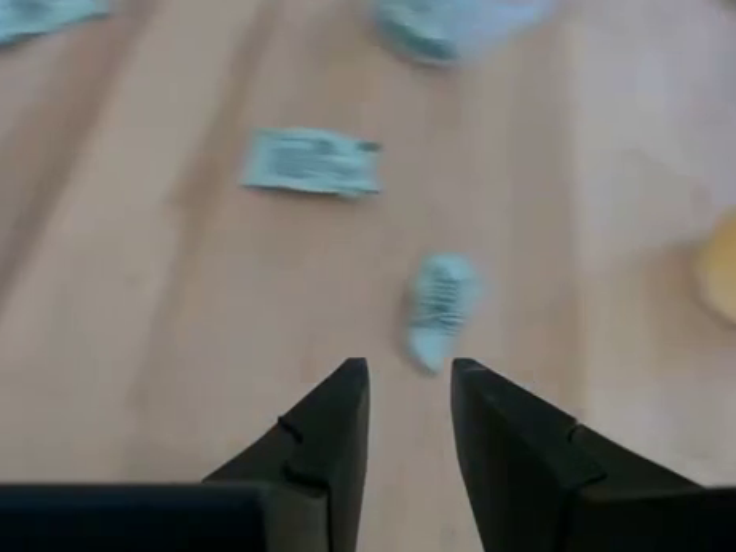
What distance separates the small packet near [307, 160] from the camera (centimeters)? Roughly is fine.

22 centimeters.

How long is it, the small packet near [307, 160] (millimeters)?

56 millimeters.

